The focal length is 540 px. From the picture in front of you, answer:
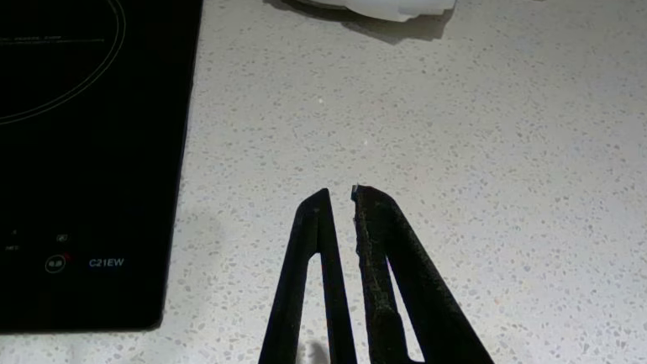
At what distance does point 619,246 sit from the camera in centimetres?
34.7

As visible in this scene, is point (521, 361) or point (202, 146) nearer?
point (521, 361)

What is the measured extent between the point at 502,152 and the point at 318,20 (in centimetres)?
19.4

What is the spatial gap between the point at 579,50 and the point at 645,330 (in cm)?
24.3

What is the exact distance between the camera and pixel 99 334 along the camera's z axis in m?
0.305

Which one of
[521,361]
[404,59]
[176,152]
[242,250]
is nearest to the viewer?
[521,361]

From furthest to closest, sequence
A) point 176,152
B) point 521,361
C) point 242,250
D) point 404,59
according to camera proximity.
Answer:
1. point 404,59
2. point 176,152
3. point 242,250
4. point 521,361

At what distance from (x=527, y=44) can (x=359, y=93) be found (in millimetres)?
152

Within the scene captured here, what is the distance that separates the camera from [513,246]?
1.132 ft

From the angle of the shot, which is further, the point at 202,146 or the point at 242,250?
the point at 202,146

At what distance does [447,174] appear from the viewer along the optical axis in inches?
14.90

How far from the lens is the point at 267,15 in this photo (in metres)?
0.477

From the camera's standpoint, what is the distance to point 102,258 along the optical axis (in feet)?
1.084

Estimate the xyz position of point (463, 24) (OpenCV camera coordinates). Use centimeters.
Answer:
(11.8, -13.2, 47.4)

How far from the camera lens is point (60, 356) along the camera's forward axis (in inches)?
11.70

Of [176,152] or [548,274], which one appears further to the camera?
[176,152]

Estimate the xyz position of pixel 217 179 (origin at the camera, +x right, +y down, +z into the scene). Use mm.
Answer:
(-74, -1, 373)

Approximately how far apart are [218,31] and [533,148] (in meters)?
0.270

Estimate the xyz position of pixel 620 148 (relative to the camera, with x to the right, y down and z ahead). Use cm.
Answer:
(21.2, -2.3, 39.6)

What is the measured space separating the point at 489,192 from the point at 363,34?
18.0 cm

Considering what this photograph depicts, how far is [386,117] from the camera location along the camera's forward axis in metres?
0.410

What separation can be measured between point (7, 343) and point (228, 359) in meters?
0.130

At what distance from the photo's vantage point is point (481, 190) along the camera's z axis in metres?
0.371
